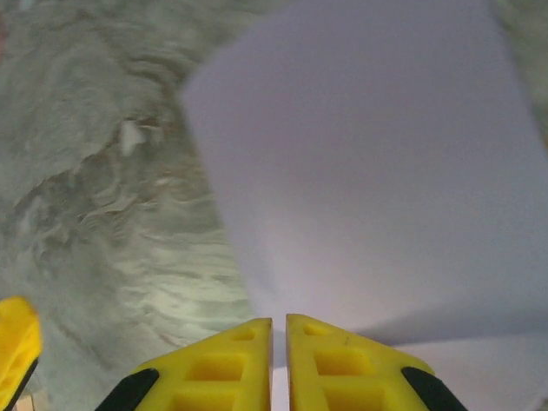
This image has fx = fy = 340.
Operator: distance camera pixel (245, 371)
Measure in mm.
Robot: 66mm, roughly.
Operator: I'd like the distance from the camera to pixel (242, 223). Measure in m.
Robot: Approximately 0.139m.
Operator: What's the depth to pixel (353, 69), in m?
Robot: Its depth is about 0.101m.
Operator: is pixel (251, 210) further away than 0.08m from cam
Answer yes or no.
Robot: yes
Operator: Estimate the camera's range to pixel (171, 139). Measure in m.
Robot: Roughly 0.163m from the viewpoint.
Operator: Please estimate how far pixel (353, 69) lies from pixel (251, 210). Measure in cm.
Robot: Just about 6.4cm.
